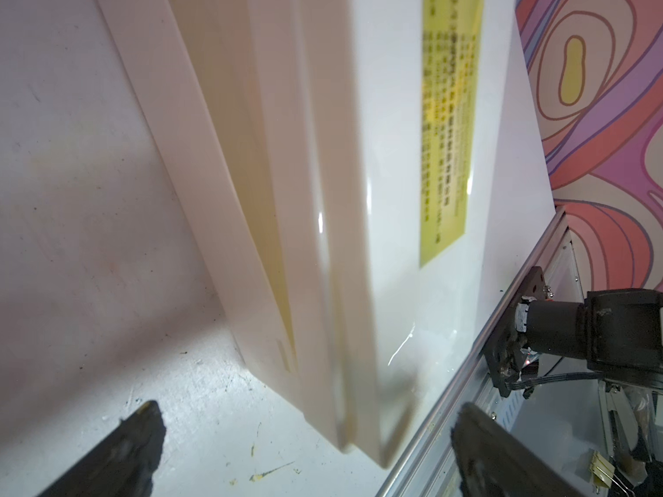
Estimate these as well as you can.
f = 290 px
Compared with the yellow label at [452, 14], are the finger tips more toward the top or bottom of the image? The finger tips are nearer the bottom of the image than the yellow label at [452, 14].
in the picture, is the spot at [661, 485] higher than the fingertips No.
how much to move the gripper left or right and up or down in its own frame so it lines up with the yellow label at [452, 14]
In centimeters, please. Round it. It's 4 cm to the right and 10 cm up in the gripper's frame.
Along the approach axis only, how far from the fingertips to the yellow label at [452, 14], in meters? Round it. That'd be 0.03 m.
